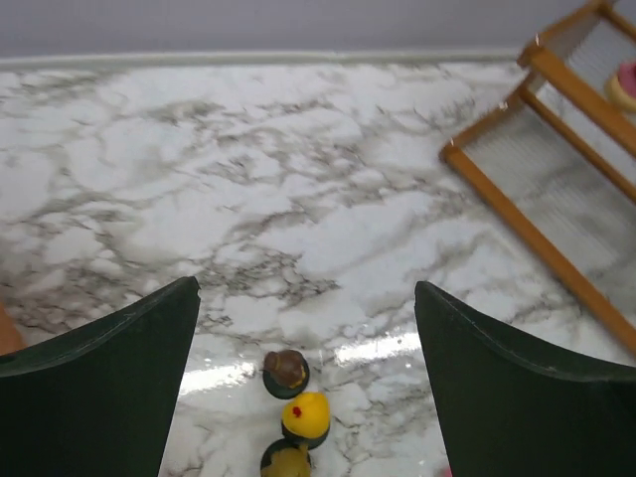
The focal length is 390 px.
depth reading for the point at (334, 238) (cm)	45
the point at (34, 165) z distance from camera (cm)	45
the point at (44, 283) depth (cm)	40
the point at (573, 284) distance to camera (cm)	44
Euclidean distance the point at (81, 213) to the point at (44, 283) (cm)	8
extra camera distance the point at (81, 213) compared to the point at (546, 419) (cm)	37
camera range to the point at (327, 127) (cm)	51
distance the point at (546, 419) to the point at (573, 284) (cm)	45
